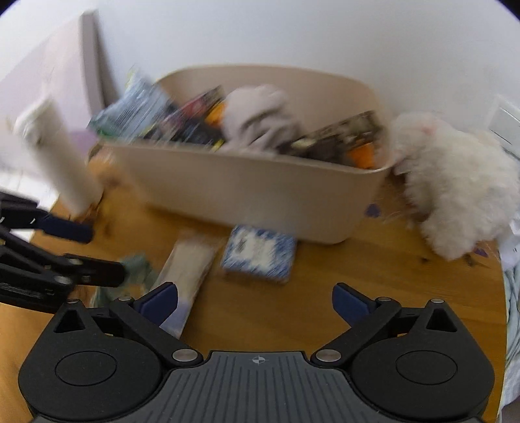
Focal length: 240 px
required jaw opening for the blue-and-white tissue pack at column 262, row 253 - 6.4 cm.
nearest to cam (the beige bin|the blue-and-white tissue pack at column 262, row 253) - The beige bin.
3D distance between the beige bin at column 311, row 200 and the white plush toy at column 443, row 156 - 17.0 cm.
